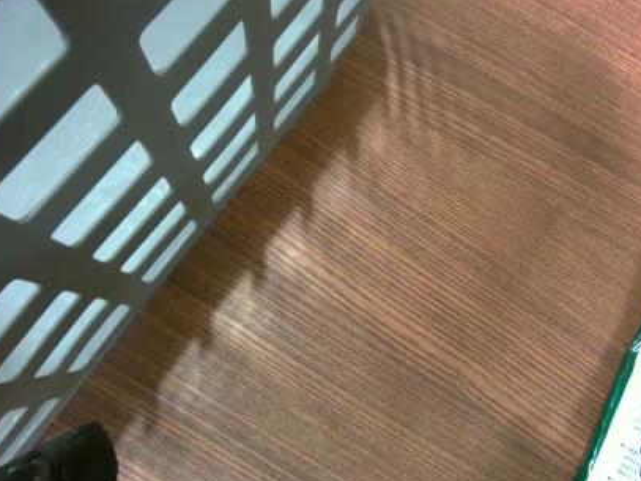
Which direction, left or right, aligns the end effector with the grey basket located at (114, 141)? left
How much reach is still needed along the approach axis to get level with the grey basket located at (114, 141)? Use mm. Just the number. 30
